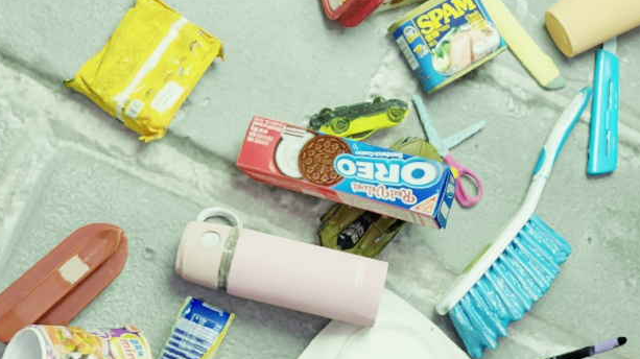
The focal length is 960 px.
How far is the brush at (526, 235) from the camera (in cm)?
101.5
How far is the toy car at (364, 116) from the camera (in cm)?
98.5
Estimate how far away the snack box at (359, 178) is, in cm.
92.9
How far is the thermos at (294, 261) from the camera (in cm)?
92.8
